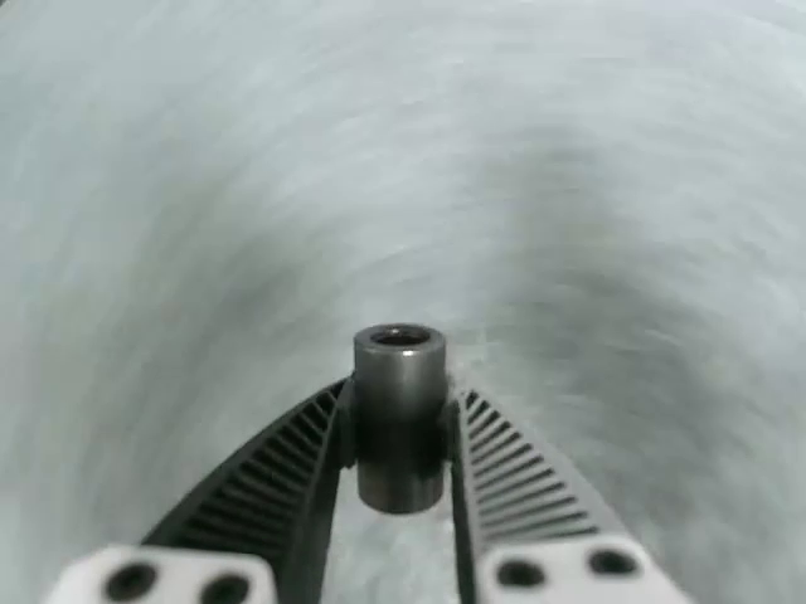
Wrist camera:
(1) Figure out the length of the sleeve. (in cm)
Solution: 4.2 centimetres
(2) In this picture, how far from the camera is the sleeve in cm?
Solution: 12.1 centimetres
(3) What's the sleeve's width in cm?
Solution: 2.1 centimetres
